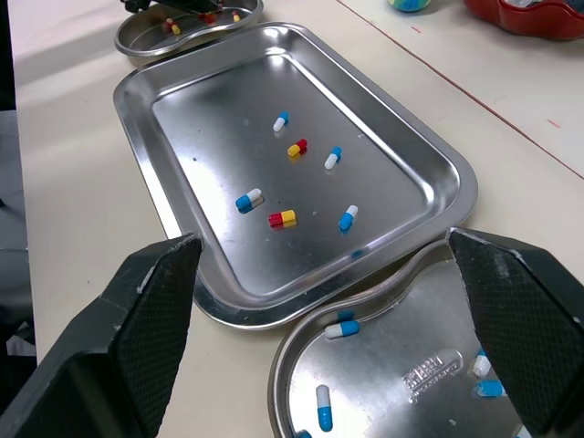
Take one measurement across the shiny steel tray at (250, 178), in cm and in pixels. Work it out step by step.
Actual span ~ 20.7 cm
Edges: (161, 217), (408, 112)
Span in the image = sqrt((408 - 161)**2 + (217 - 112)**2) = 268 px
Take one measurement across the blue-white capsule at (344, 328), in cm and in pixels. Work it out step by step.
Actual span ~ 2.0 cm
Edges: (325, 332), (358, 326)
Span in the image = sqrt((358 - 325)**2 + (332 - 326)**2) = 34 px
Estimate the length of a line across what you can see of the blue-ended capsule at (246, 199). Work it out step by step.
Actual span ~ 2.2 cm
Edges: (237, 207), (260, 189)
Span in the image = sqrt((260 - 237)**2 + (207 - 189)**2) = 29 px
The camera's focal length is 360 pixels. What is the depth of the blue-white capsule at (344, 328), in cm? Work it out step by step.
Depth = focal length * actual span / span in the image = 360 * 2.0 / 34 = 21.2 cm
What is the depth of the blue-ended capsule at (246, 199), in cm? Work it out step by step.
Depth = focal length * actual span / span in the image = 360 * 2.2 / 29 = 27.3 cm
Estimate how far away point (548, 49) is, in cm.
35.0
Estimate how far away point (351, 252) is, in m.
0.241
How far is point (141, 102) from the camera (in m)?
0.350
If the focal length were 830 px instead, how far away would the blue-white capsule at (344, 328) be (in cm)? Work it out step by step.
Depth = focal length * actual span / span in the image = 830 * 2.0 / 34 = 48.8 cm
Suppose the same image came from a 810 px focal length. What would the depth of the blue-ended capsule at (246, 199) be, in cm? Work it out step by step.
Depth = focal length * actual span / span in the image = 810 * 2.2 / 29 = 61.4 cm
